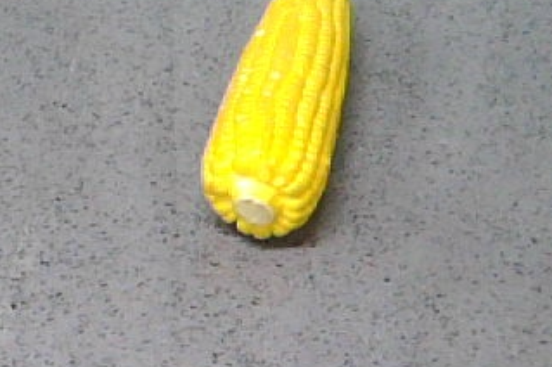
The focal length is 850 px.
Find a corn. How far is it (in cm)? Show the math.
Location: (272, 141)
Edge pixels: (231, 79), (339, 117)
Apparent span = √((339 - 231)² + (117 - 79)²) = 114 px
Actual span ≈ 4.9 cm
Depth = focal length · actual span / apparent span = 850 · 4.9 / 114 = 36.5 cm
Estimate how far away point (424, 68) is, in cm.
43.5
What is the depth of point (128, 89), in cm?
42.8
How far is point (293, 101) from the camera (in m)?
0.350
